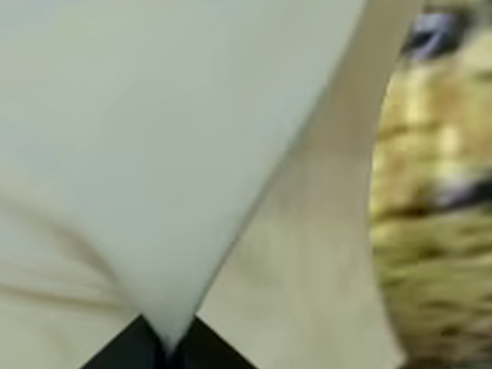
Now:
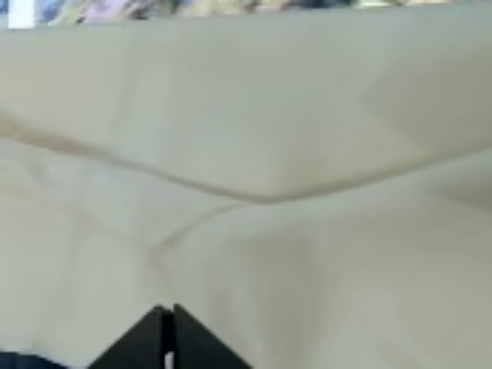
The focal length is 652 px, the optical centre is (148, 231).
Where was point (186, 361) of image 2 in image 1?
on the gripper
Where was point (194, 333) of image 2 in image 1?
on the gripper
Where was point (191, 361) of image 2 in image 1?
on the gripper
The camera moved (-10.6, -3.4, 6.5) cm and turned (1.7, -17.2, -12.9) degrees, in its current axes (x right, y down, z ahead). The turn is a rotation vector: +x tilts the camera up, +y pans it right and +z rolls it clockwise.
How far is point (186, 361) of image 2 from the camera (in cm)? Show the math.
Same point in image 1: it moves with the camera, so can't triangulate
Depth by eye ≈ 13.5 cm
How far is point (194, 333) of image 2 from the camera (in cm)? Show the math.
Same point in image 1: it moves with the camera, so can't triangulate
Depth by eye ≈ 14.6 cm
